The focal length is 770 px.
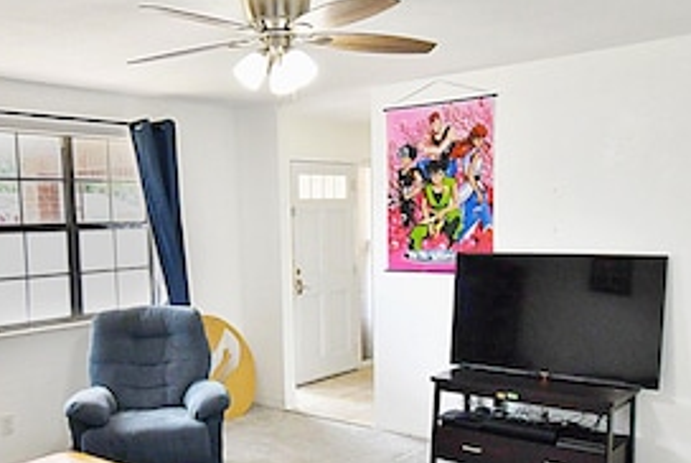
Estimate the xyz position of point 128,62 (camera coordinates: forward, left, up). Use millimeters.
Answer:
(3979, 1133, 863)

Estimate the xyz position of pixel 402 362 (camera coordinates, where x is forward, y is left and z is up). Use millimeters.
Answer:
(5103, -370, -884)

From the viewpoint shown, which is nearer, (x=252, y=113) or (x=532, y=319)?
(x=532, y=319)

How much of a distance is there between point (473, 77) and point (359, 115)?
183 cm

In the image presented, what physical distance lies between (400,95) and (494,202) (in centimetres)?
95

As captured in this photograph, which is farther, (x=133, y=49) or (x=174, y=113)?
(x=174, y=113)

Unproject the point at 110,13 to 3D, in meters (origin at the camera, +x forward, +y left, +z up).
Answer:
(3.13, 0.96, 0.87)

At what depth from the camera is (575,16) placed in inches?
138

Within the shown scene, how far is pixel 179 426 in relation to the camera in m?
3.96

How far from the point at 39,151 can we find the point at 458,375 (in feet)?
9.71

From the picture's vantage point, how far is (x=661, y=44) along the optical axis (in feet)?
13.5

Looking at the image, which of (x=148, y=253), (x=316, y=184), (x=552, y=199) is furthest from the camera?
(x=316, y=184)

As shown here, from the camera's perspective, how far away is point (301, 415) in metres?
5.61

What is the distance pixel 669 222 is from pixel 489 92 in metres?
1.27

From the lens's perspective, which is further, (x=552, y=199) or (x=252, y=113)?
(x=252, y=113)

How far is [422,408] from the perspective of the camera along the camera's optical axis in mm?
5042

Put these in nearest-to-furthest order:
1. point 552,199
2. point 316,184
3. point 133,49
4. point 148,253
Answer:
point 133,49
point 552,199
point 148,253
point 316,184

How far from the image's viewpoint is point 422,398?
198 inches

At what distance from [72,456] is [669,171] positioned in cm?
333

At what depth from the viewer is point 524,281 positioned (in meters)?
4.45

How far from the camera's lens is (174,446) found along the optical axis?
390 cm

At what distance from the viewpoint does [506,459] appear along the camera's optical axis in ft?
13.7

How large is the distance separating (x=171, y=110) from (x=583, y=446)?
3540mm
